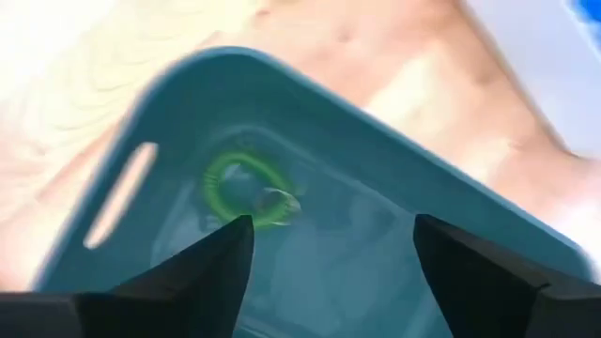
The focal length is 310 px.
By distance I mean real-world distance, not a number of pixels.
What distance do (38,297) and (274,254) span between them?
146 millimetres

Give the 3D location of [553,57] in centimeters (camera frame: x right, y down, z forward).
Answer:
(13.6, -6.2, 16.4)

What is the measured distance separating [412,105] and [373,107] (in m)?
0.026

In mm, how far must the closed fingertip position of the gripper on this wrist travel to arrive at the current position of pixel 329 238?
76

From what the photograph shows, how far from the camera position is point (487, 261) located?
0.070 metres

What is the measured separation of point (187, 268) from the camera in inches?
2.69

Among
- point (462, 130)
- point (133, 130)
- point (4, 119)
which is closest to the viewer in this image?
point (133, 130)

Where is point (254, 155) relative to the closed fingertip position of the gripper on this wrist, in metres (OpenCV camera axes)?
(-0.038, -0.029, 0.064)

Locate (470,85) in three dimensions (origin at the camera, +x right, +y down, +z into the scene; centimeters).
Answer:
(10.8, -5.5, 19.3)

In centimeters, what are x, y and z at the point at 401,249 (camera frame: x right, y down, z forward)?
(6.1, 4.8, 18.9)

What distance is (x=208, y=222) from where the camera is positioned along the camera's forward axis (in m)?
0.172

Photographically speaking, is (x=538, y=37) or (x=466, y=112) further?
(x=466, y=112)

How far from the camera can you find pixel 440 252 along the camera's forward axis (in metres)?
0.089

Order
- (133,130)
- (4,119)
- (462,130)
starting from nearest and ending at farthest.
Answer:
(133,130) < (4,119) < (462,130)

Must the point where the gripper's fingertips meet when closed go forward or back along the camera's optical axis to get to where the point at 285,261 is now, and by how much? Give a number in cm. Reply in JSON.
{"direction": "forward", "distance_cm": 6.9}

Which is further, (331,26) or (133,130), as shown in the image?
(331,26)

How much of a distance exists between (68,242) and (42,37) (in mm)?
116

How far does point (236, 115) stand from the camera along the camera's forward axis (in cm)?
16.5

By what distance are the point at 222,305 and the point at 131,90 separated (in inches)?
5.19

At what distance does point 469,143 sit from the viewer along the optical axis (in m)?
0.194

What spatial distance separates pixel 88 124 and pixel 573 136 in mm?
283

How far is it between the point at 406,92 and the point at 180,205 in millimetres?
149

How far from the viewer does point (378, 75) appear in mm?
184

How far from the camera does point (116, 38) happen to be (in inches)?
6.17

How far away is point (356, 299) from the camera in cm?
18.6

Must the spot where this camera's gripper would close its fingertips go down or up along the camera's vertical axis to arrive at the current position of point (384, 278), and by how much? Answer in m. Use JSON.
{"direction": "down", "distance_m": 0.047}

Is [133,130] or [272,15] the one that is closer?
[133,130]
